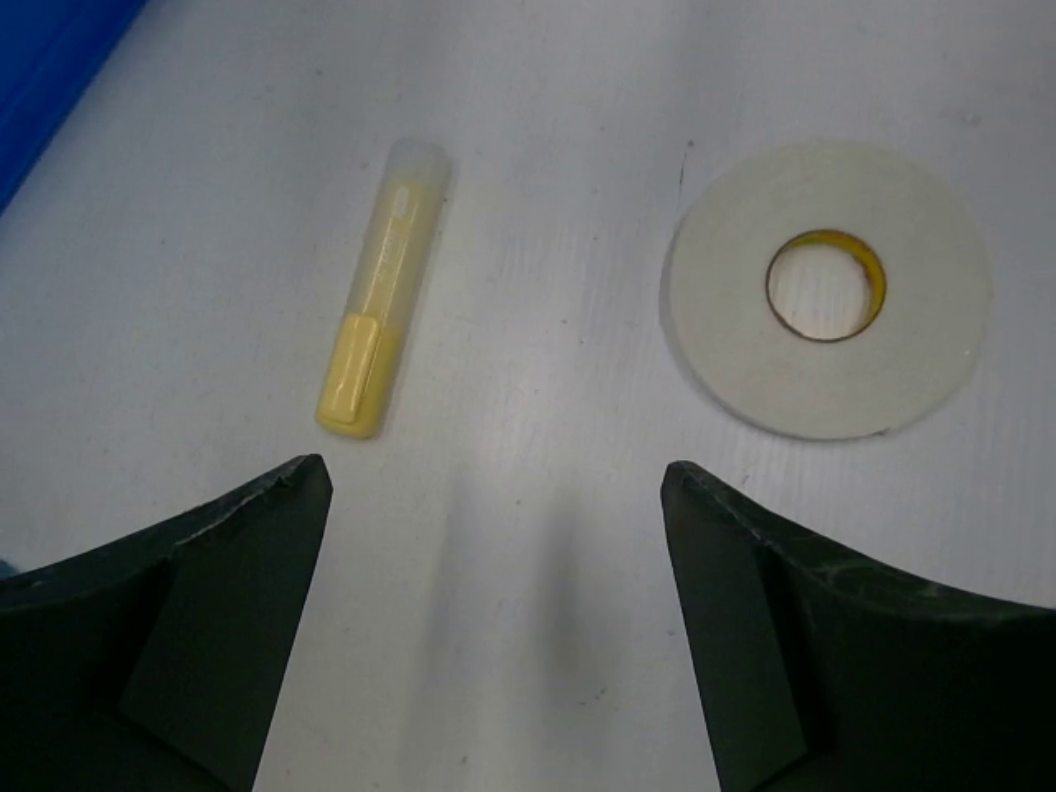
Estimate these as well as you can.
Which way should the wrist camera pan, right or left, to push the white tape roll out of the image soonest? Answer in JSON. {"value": "left"}
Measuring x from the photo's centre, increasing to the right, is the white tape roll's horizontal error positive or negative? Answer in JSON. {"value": "positive"}
